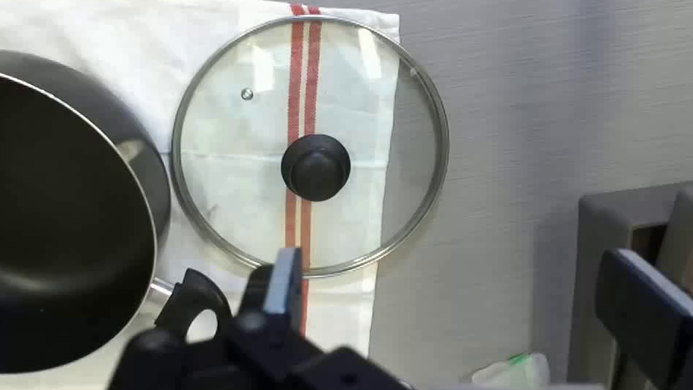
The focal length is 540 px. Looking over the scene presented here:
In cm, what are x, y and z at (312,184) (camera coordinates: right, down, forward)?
(-2.8, -0.9, 44.0)

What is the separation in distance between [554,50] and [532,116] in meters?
0.060

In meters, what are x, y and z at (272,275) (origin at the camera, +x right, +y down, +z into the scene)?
(-0.019, 0.021, 0.140)

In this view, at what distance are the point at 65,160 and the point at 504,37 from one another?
39.5 centimetres

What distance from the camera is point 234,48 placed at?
0.449 metres

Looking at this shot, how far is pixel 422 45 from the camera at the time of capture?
46.2 cm

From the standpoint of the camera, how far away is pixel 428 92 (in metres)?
0.476

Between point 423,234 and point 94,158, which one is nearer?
point 94,158

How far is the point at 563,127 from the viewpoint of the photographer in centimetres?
50.1

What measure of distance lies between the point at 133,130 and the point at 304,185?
0.463ft

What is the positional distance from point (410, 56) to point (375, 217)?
15.2 centimetres

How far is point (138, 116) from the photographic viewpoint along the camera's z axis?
464 millimetres

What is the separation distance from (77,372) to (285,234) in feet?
0.858

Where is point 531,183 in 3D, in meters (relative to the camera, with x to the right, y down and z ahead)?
(0.178, -0.011, 0.518)

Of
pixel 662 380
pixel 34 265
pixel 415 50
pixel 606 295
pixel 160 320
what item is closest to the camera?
pixel 662 380

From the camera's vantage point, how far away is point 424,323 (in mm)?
566

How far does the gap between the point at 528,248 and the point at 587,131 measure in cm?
12.7

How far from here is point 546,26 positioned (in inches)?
18.33

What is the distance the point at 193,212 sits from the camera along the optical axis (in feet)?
1.625

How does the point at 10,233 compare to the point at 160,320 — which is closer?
the point at 160,320

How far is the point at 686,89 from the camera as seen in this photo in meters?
0.498

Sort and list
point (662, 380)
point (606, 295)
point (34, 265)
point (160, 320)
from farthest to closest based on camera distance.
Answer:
point (34, 265)
point (160, 320)
point (606, 295)
point (662, 380)

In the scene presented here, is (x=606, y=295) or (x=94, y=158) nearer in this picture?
(x=606, y=295)
